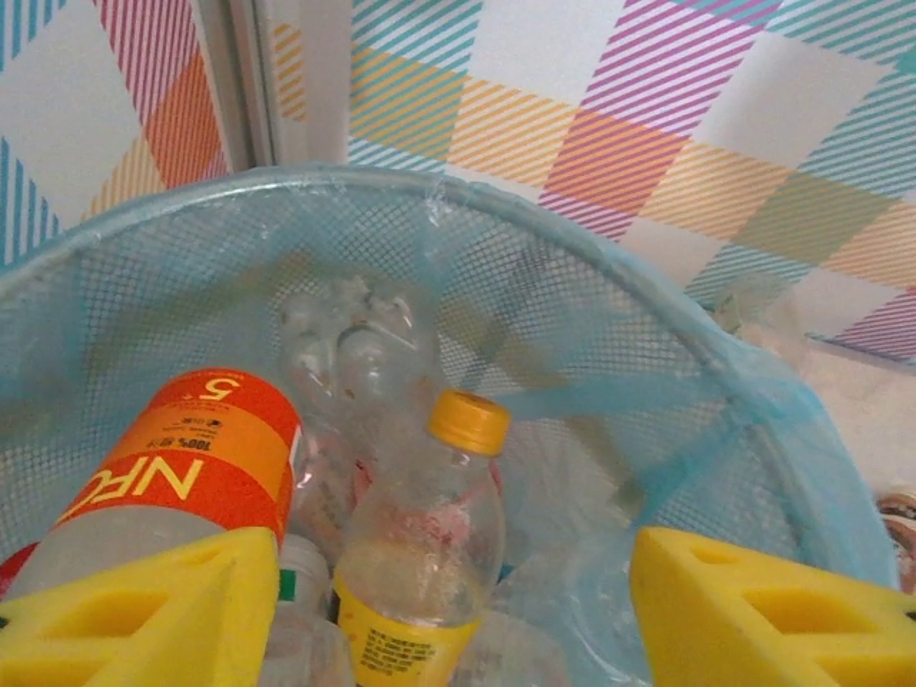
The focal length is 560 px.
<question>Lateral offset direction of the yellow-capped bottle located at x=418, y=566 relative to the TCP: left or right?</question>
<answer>left</answer>
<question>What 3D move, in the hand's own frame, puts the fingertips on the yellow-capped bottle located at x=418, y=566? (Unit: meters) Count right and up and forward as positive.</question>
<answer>[-0.012, -0.091, 0.082]</answer>
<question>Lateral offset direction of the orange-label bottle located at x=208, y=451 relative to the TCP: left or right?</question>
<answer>left</answer>
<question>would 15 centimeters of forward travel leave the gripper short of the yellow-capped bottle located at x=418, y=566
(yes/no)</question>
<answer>no</answer>
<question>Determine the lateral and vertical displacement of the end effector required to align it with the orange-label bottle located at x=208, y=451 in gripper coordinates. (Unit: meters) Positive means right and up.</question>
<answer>[-0.068, -0.023]</answer>
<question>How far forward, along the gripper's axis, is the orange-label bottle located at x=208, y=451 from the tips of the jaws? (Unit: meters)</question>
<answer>0.059</answer>
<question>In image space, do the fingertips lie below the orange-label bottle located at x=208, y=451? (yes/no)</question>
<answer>yes</answer>
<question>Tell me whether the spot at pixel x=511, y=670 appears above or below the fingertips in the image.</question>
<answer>below</answer>
